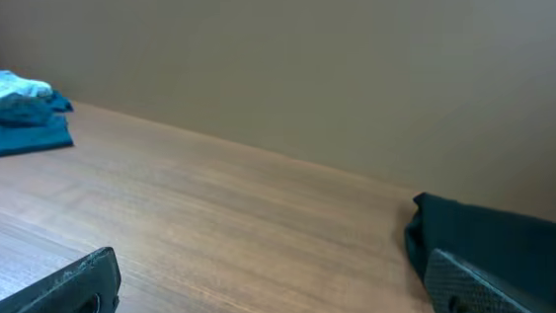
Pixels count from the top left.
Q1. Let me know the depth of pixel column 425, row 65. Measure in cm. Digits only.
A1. 51.6

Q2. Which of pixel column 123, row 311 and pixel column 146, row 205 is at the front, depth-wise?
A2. pixel column 123, row 311

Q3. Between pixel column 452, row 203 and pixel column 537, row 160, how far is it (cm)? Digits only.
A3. 19.3

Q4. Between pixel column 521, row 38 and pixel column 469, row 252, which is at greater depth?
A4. pixel column 521, row 38

